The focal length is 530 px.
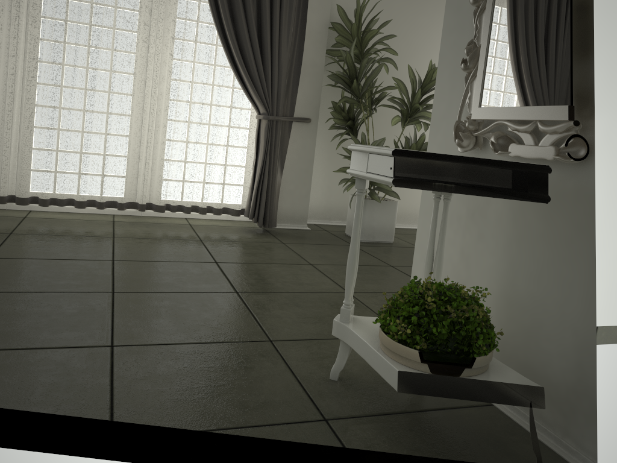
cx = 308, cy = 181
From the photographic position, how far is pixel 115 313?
2200mm

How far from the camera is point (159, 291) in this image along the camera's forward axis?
100 inches

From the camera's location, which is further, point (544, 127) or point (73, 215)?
point (73, 215)

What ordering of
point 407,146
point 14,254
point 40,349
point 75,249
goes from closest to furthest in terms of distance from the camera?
point 40,349
point 14,254
point 75,249
point 407,146

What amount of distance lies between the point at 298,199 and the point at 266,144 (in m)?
0.71

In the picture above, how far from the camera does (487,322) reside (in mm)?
1539

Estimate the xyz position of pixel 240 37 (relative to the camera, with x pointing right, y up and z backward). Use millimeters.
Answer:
(-520, 1100, -4080)

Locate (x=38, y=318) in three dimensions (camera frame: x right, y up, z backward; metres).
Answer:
(-1.05, -0.53, -2.07)

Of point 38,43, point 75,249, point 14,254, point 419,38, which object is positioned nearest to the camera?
point 14,254

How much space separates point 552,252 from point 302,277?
5.57ft

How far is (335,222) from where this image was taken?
16.9ft

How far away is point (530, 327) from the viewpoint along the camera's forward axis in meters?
1.67

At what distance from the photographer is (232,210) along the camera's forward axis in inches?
173

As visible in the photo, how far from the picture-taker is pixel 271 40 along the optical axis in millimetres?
4209

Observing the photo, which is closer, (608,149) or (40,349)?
(40,349)

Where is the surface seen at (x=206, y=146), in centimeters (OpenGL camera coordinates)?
(-83, 28, -433)

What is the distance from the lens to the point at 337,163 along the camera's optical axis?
5.09 metres

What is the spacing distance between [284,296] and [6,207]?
2.68 m

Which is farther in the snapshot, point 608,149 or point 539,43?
point 608,149

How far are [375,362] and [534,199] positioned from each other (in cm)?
66

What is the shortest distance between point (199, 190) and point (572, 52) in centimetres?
330

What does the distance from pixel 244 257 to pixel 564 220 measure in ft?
7.24

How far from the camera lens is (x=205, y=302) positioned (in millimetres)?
2466
